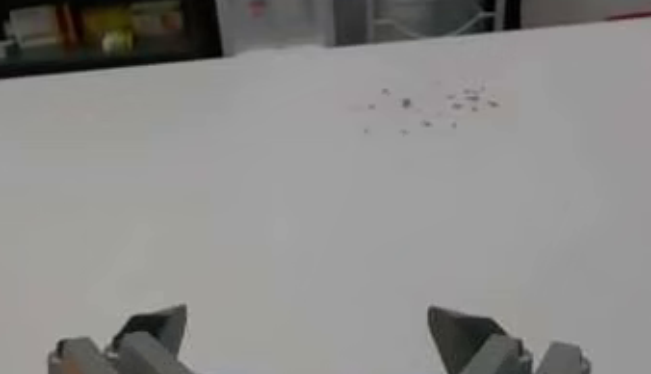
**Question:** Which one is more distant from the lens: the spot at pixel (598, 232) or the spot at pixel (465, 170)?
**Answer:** the spot at pixel (465, 170)

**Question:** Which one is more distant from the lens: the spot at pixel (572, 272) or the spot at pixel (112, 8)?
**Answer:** the spot at pixel (112, 8)

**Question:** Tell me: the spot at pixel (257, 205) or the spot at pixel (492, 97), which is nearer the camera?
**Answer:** the spot at pixel (257, 205)

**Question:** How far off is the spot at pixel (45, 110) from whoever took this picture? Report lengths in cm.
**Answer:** 58.2 centimeters

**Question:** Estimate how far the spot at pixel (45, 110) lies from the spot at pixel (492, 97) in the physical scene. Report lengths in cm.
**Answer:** 40.8 centimeters

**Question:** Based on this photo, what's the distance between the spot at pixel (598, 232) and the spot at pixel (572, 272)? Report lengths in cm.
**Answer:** 4.2 centimeters

